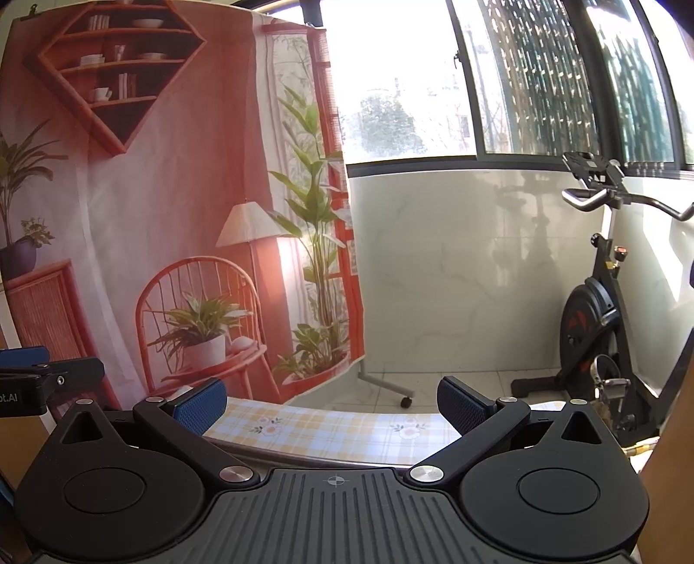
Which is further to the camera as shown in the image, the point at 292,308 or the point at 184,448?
the point at 292,308

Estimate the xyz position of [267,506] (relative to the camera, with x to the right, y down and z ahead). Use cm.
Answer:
(-1.1, 3.5, 4.7)

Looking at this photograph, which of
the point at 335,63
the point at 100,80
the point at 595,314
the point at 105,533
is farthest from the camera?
the point at 335,63

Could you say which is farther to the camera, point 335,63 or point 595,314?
point 335,63

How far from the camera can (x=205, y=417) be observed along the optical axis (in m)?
0.103

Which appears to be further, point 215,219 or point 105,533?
point 215,219

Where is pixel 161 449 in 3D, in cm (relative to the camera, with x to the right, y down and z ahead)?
(-4.2, 3.5, 6.5)

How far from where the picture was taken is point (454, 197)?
4.270 feet

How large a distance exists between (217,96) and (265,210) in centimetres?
41.8

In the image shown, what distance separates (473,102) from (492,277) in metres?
0.846

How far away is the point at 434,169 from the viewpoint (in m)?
1.295

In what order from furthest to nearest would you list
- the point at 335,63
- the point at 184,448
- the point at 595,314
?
the point at 335,63
the point at 595,314
the point at 184,448

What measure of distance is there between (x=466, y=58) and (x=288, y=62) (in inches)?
34.45

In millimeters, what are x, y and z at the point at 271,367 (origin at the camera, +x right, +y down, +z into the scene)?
(-219, 228, 1124)

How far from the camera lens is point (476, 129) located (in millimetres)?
1255

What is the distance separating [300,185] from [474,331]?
1.037 m

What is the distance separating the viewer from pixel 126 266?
72.4 centimetres

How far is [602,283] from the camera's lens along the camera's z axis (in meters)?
0.865

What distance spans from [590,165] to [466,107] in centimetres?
66.3

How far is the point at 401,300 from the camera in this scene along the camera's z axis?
1.507 metres

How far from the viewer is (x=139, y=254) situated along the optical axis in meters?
0.746

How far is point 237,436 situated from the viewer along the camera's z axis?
1.942ft

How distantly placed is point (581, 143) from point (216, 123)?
168.5 centimetres
